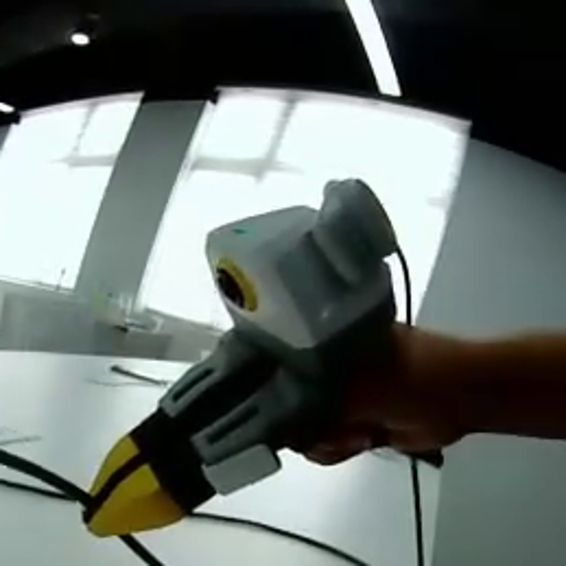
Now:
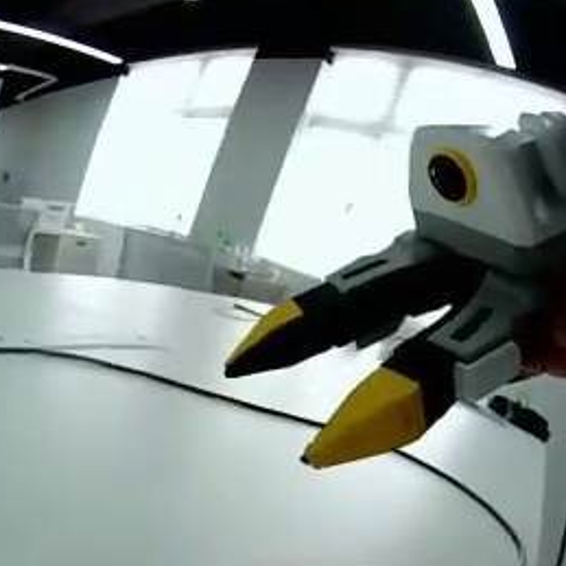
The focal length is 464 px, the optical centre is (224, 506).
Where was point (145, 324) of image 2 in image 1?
[19, 409]
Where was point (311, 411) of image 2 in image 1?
hidden
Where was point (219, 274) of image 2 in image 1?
[102, 329]
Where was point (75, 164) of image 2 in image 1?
out of view
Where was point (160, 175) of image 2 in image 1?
[46, 228]
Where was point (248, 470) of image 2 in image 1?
out of view
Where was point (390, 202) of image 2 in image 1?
hidden
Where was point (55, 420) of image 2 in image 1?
out of view
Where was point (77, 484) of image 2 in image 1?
out of view
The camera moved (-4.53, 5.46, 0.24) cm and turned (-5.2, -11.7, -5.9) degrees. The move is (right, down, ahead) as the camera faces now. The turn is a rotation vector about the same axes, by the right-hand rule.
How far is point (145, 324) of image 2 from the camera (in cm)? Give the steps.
In image 1: (19, 409)
Lens distortion: too large to triangulate
Estimated depth ≈ 76.1 cm
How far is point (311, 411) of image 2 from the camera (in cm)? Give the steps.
In image 1: hidden, so can't triangulate
Estimated depth ≈ 61.2 cm
